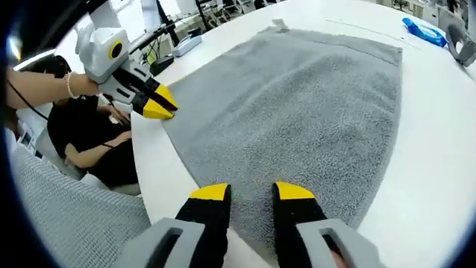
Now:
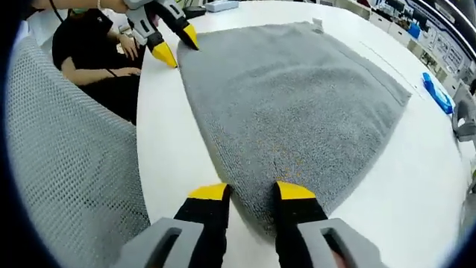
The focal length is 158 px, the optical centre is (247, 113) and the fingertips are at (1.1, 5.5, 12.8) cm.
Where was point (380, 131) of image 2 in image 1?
[386, 109]
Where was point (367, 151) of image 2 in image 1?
[380, 140]
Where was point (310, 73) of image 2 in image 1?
[288, 81]
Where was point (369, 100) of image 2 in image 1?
[362, 79]
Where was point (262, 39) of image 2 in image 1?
[231, 65]
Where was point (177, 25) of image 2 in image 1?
[148, 88]
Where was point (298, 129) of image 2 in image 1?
[293, 152]
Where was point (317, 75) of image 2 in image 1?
[296, 81]
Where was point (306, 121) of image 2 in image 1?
[299, 138]
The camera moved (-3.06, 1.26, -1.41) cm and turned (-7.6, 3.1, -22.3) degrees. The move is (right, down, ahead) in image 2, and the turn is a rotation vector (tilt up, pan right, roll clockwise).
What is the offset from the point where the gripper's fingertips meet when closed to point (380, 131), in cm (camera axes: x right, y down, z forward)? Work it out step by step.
Match in image 1: (386, 109)
Lens distortion: too large to triangulate
Estimated depth ≈ 15.5 cm
Right of the camera ≈ 17.8 cm
Down from the camera ≈ 2.4 cm
Offset = (right, down, depth) - fingertips = (17.8, 2.4, 15.5) - (1.1, 5.5, 12.8) = (16.7, -3.1, 2.7) cm
Between the fingers? no
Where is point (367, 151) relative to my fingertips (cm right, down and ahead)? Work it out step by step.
Match in image 1: (380, 140)
Lens distortion: too large to triangulate
Estimated depth ≈ 13.9 cm
Right of the camera ≈ 13.8 cm
Down from the camera ≈ 4.3 cm
Offset = (right, down, depth) - fingertips = (13.8, 4.3, 13.9) - (1.1, 5.5, 12.8) = (12.7, -1.2, 1.1) cm
Between the fingers? no
